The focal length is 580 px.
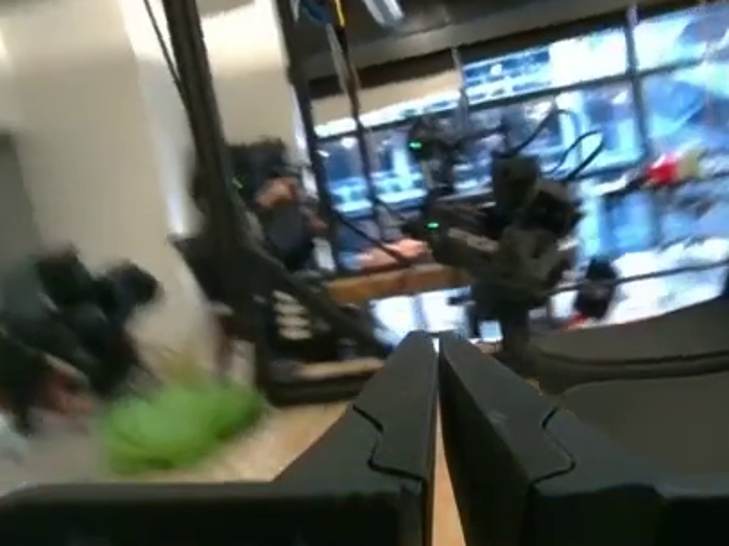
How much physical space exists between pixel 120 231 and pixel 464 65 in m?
2.347

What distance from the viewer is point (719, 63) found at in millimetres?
3497

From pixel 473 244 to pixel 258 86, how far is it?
3.091 meters

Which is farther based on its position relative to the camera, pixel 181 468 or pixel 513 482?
pixel 181 468

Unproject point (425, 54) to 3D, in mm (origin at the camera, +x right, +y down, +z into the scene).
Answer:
(403, -1438, 3781)

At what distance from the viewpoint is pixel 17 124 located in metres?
3.334

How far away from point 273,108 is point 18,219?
1535mm

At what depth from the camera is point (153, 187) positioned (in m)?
3.231

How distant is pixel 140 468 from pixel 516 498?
37.4cm

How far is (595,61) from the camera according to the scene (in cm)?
361.4

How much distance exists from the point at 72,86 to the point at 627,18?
3.334 metres

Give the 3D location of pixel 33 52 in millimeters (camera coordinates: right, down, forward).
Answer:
(-1829, -1221, 3268)

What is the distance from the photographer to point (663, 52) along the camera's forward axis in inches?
139.49

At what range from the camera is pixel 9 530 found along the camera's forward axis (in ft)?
0.117

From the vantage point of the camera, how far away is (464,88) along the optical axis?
376.8 cm

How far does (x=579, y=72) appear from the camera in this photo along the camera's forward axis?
143.16 inches

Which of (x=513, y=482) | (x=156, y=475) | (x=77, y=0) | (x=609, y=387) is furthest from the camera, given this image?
(x=77, y=0)

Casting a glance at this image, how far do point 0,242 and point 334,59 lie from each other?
2128 millimetres

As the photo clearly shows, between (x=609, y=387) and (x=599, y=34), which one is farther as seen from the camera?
(x=599, y=34)

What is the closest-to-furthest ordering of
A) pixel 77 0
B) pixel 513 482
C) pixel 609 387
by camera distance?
pixel 513 482 → pixel 609 387 → pixel 77 0

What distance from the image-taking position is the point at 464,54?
375.1 cm

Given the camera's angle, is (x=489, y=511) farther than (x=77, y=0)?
No

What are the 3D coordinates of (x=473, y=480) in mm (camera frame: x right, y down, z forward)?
(15, 29, 81)
